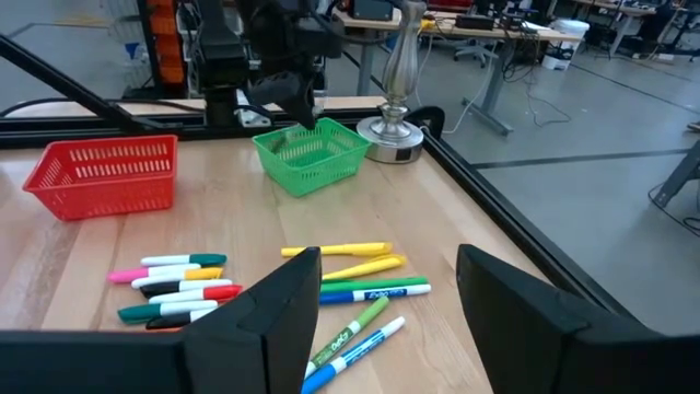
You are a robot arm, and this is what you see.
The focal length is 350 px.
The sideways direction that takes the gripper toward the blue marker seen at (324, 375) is left.
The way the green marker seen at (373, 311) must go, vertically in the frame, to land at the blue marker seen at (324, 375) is down.
